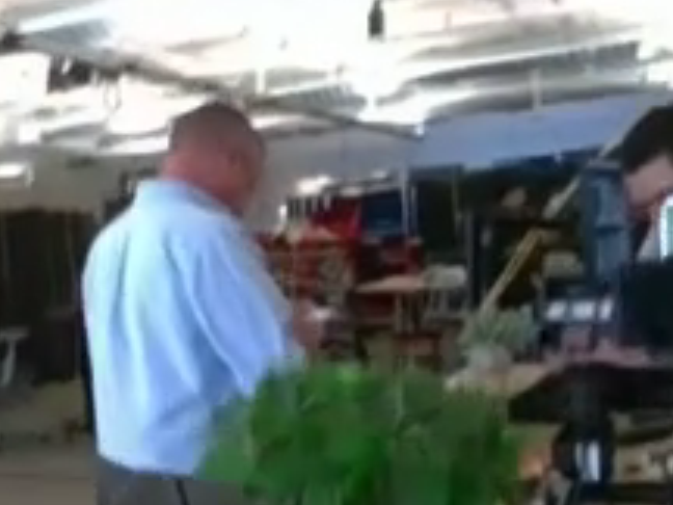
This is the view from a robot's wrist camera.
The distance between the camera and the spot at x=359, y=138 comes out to 5.6 metres.
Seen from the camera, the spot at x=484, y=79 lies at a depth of 5.7 metres.
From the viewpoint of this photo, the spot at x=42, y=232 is 5.4 metres away.
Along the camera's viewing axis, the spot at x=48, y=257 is 5.4 metres out.
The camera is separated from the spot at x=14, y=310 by 5.3 metres.
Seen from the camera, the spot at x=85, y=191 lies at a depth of 5.5 metres.
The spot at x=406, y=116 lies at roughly 5.7 metres from the camera.
